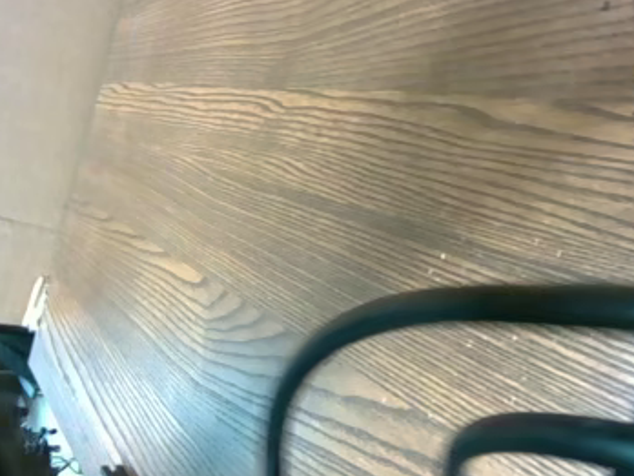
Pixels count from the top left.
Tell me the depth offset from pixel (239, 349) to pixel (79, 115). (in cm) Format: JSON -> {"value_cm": 42.9}
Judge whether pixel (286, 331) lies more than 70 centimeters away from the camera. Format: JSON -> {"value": false}
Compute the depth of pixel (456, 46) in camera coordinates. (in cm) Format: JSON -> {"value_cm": 32.8}
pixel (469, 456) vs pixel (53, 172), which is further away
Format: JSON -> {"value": "pixel (53, 172)"}
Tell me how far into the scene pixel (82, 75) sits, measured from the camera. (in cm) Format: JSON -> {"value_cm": 86.1}
